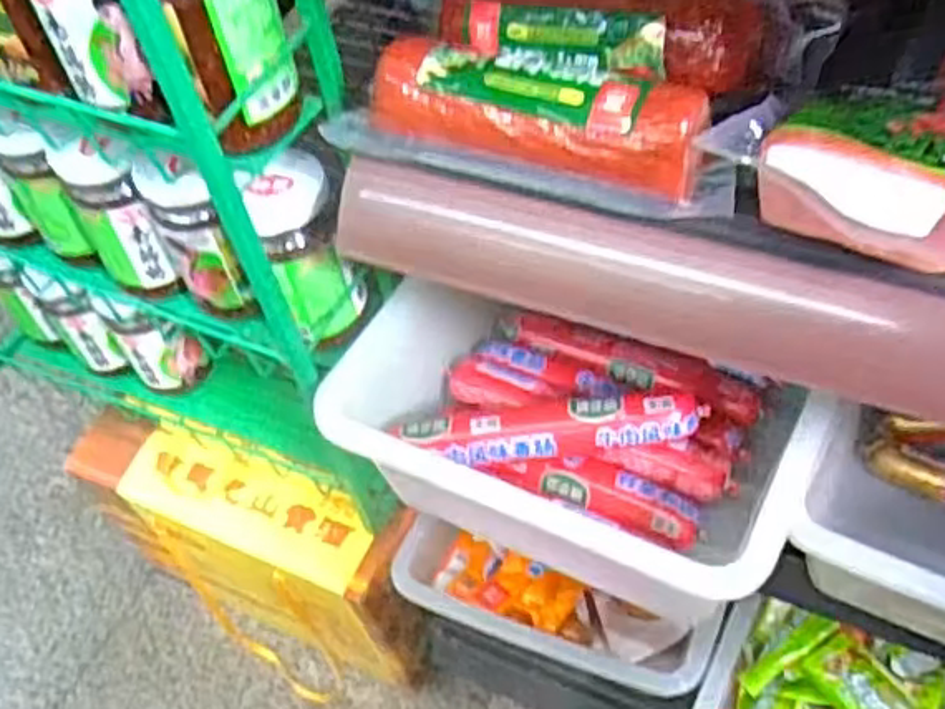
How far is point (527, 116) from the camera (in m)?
0.385
